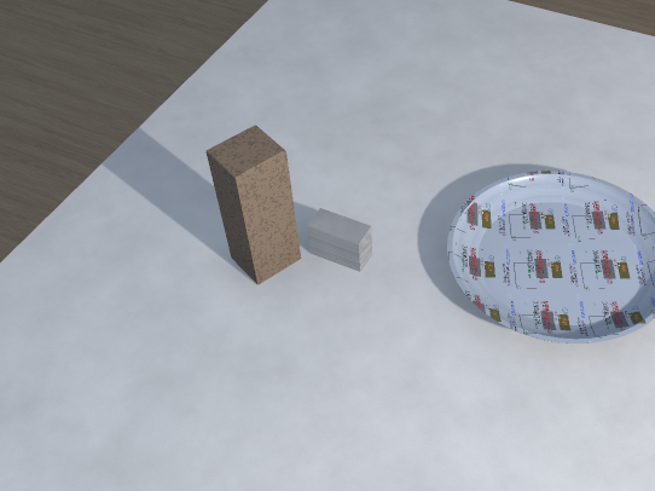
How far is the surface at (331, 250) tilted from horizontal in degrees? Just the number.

90

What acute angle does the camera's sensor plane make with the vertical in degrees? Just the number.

48

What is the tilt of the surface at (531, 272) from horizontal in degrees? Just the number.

0

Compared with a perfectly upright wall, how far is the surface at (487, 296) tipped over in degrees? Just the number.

65

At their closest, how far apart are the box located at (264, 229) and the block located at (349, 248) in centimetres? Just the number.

0.9

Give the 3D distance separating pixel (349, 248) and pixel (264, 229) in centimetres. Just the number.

7.1

